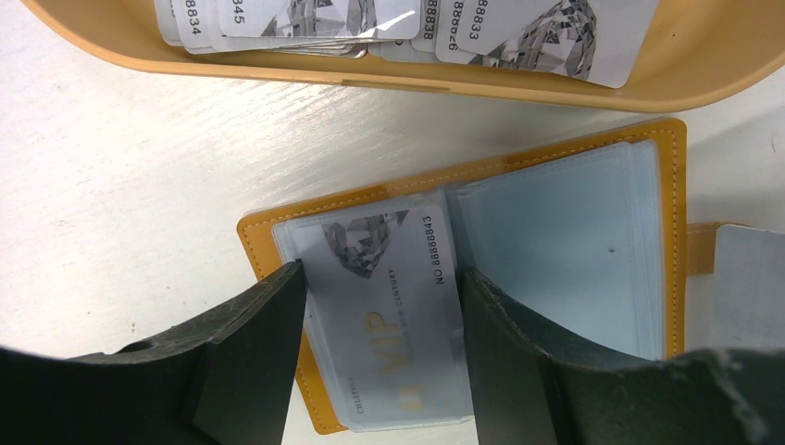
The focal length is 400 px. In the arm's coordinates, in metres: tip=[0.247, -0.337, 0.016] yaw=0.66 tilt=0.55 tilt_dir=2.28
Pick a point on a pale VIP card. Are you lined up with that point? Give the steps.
Pale VIP card: pixel (382, 315)
Where the gripper would land: (385, 271)
Gap right in the picture ≈ -0.001 m
Gap up in the picture ≈ -0.017 m
Picture right, in the arm's axes = (cos(yaw), sin(yaw)) = (cos(0.66), sin(0.66)) = (0.790, 0.613)
Picture up, in the arm's axes = (-sin(yaw), cos(yaw)) = (-0.613, 0.790)
Move = gap right × picture right + gap up × picture up = -0.001 × (0.790, 0.613) + (-0.017) × (-0.613, 0.790) = (0.010, -0.014) m
Goal = tip + move = (0.247, -0.337) + (0.010, -0.014) = (0.257, -0.351) m
Length of the move = √(0.010² + (-0.014)²) = 0.017 m
Lined up (within 0.02 m)? 0.017 < 0.02, so yes
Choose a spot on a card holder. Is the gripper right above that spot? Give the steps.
Card holder: pixel (663, 132)
Where the gripper would land: (385, 271)
Gap right in the picture ≈ 0.093 m
Gap up in the picture ≈ 0.050 m
Picture right, in the arm's axes = (cos(yaw), sin(yaw)) = (cos(0.66), sin(0.66)) = (0.790, 0.613)
Picture up, in the arm's axes = (-sin(yaw), cos(yaw)) = (-0.613, 0.790)
Move = gap right × picture right + gap up × picture up = 0.093 × (0.790, 0.613) + 0.050 × (-0.613, 0.790) = (0.043, 0.097) m
Goal = tip + move = (0.247, -0.337) + (0.043, 0.097) = (0.290, -0.240) m
Length of the move = √(0.043² + 0.097²) = 0.106 m
Lined up (within 0.02 m)? 0.106 ≥ 0.02, so no
